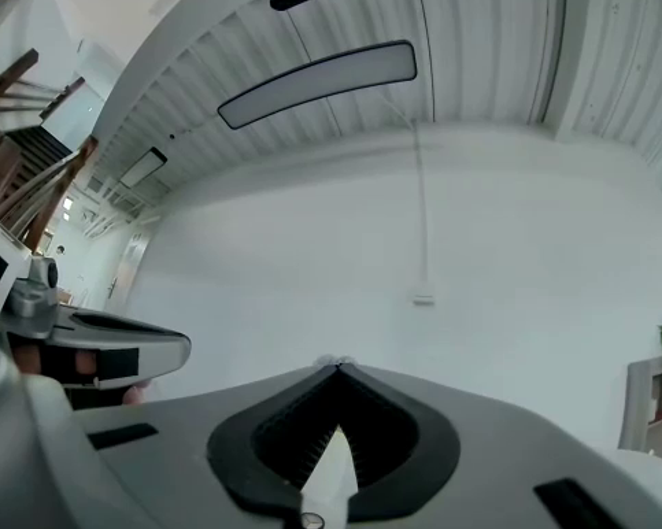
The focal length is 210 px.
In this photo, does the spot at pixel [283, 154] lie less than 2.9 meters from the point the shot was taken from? yes
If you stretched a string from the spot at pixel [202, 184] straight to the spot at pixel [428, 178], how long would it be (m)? 2.39
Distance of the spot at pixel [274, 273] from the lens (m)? 1.19
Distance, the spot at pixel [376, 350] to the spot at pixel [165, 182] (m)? 3.43
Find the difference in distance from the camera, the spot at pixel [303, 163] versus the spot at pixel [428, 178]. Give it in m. 0.47
